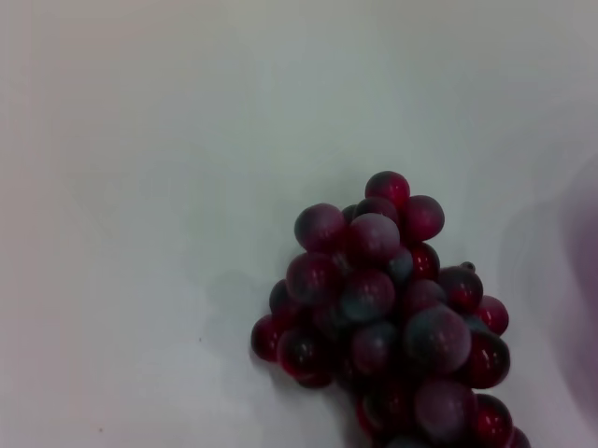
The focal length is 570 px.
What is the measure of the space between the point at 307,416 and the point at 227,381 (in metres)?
0.03

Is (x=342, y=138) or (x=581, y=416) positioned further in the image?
(x=342, y=138)

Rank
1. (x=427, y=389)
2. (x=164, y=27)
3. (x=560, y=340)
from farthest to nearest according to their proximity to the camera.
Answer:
(x=164, y=27) > (x=560, y=340) > (x=427, y=389)

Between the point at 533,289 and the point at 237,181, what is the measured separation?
140 mm

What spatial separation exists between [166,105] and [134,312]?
10.3 cm

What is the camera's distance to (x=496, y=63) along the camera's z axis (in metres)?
0.31

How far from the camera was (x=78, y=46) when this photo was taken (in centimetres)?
28.6

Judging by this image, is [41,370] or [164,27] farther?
[164,27]

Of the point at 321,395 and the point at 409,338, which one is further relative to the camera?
the point at 321,395

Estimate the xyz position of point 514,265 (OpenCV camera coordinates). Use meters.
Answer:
(0.099, 0.018, 0.257)

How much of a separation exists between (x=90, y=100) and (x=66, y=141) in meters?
0.03

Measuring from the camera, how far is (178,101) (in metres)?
0.28

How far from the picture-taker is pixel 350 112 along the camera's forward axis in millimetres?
285

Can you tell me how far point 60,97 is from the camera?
0.892ft

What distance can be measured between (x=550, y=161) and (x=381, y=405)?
16.8 centimetres

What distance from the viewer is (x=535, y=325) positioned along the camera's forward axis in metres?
0.24

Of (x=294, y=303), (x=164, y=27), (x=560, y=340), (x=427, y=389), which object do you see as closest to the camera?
(x=427, y=389)

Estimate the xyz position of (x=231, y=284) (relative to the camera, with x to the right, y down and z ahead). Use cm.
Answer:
(-2.6, 2.4, 23.9)

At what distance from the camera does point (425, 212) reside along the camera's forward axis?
0.719ft

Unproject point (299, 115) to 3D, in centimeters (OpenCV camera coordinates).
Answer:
(0.3, -5.5, 28.1)

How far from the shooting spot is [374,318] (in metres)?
0.19

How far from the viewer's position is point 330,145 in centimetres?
27.5

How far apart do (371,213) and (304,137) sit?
0.09 m
